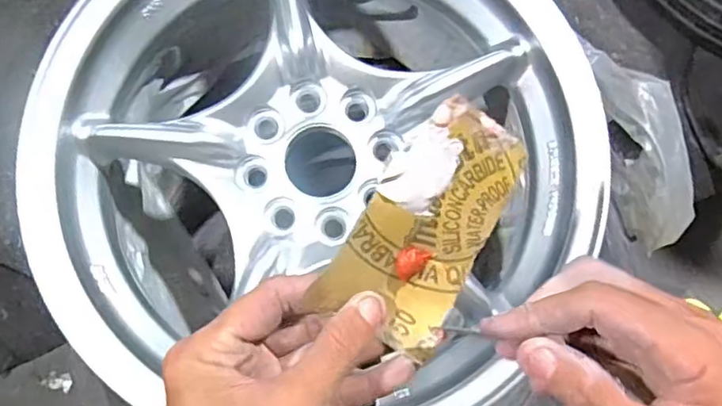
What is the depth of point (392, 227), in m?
0.27
